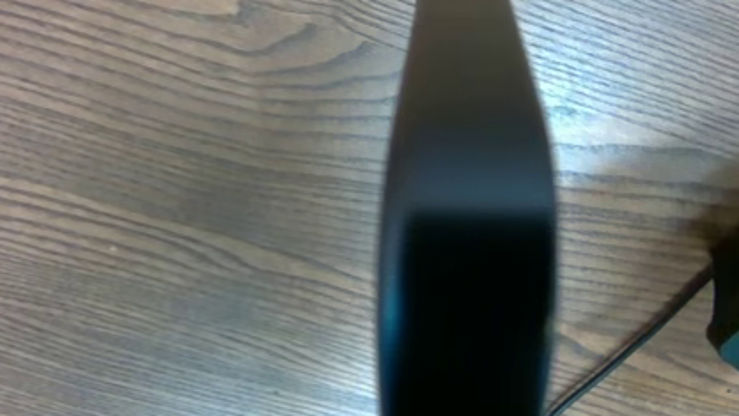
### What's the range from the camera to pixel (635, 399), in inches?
13.0 in.

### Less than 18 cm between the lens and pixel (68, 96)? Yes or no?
No.

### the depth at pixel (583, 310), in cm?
32.4 cm.

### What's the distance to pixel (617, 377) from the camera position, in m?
0.329 m.

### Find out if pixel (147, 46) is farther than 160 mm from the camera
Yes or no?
Yes.

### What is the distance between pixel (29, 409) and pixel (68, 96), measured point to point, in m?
0.177 m.

